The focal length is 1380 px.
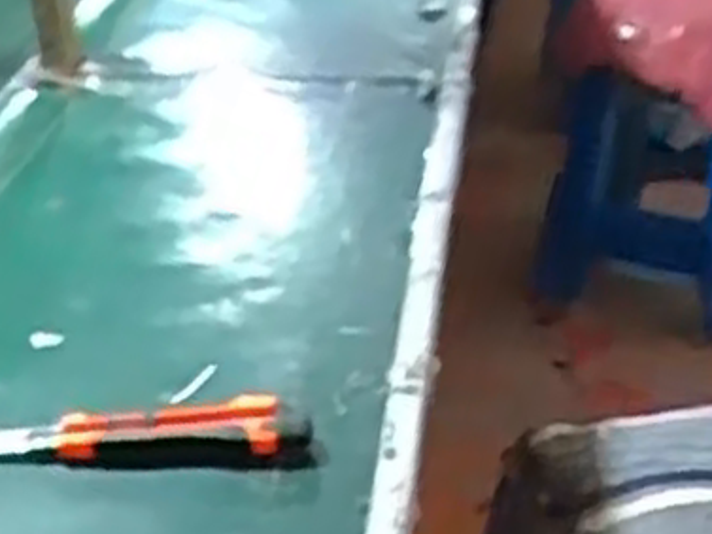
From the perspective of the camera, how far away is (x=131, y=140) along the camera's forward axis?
1.176m

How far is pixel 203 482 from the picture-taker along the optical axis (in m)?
0.761

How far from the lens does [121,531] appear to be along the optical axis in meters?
0.731

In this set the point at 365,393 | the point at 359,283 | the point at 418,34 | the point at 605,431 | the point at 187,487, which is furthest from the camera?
the point at 418,34

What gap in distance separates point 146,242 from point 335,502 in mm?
353

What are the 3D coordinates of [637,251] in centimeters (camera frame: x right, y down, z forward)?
(45.6, -2.5, 222.0)

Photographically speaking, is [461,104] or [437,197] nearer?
[437,197]

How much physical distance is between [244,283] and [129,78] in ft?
1.373

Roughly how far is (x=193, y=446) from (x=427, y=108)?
554 mm

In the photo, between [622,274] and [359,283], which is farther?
[622,274]

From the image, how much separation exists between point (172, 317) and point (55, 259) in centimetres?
12.8

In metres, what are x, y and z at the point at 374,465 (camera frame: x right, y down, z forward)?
(0.011, 0.111, 0.773)

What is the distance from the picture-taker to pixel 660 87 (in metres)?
2.221

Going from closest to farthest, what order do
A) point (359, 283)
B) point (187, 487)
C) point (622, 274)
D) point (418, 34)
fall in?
point (187, 487)
point (359, 283)
point (418, 34)
point (622, 274)

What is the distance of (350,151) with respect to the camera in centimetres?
121.9

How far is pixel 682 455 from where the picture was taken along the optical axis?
1.083m

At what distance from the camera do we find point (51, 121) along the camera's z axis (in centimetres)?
121.9

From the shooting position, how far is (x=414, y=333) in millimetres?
990

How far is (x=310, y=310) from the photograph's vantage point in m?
0.937

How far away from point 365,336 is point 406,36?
567 millimetres

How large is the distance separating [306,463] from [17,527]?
159mm

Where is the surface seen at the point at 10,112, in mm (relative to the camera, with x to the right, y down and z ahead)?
(-302, -135, 1230)

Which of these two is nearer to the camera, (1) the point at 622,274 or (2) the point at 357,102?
(2) the point at 357,102
